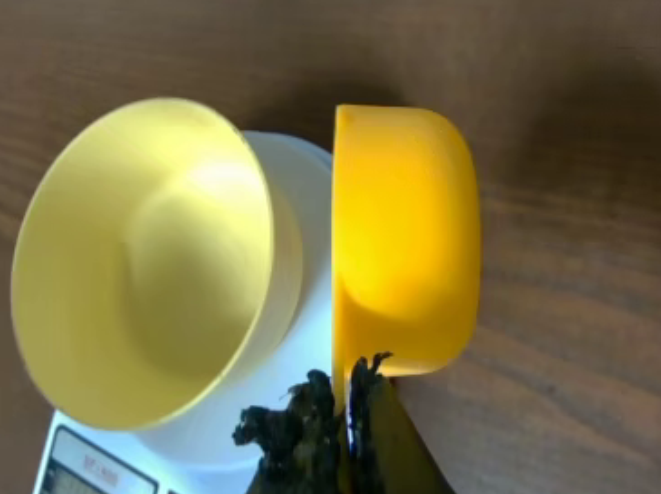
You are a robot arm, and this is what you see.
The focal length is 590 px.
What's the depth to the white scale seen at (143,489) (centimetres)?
25.5 centimetres
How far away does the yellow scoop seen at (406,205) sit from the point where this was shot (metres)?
0.124 metres
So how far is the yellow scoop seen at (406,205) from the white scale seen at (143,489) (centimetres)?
20.4 centimetres
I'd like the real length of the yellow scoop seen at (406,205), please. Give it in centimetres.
6.3 centimetres
